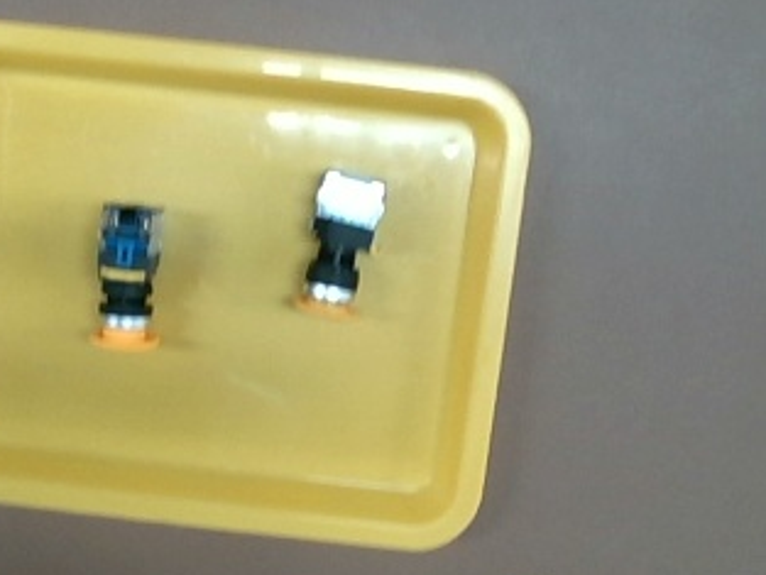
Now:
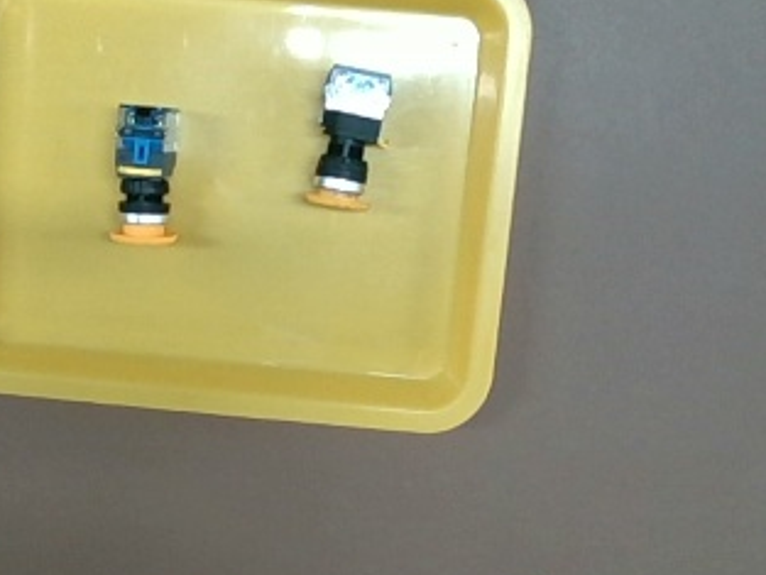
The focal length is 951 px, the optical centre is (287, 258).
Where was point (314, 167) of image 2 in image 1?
[304, 272]
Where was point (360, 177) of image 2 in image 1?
[351, 285]
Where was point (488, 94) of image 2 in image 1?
[483, 202]
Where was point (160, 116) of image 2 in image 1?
[145, 218]
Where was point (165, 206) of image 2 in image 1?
[147, 309]
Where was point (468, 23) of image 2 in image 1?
[465, 129]
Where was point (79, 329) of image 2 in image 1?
[53, 431]
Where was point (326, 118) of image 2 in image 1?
[317, 224]
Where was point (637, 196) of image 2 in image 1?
[633, 309]
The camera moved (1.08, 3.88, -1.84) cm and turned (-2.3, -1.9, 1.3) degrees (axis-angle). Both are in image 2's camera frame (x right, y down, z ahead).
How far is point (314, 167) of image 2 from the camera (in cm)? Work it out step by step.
In image 1: (304, 272)
Lens distortion: small
Corrected for the turn = (304, 272) rotated by (2.3, 1.9, -1.3) degrees = (335, 233)
Parallax in y = 233 − 167 = 66 px
Pixels from centre = 233 − 258 = -25 px
Depth = (focal length × move down − pixels from centre × move ahead) / parallax = (951 × 3.88 − (-25) × (-1.84)) / 66 = (3689.88 − 46) / 66 = 3643.88 / 66 = 55.2 cm
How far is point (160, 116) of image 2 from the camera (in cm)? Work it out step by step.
In image 1: (145, 218)
Lens distortion: small
Corrected for the turn = (145, 218) rotated by (2.3, 1.9, -1.3) degrees = (175, 183)
Parallax in y = 183 − 116 = 67 px
Pixels from centre = 183 − 258 = -75 px
Depth = (focal length × move down − pixels from centre × move ahead) / parallax = (951 × 3.88 − (-75) × (-1.84)) / 67 = (3689.88 − 138) / 67 = 3551.88 / 67 = 53.0 cm
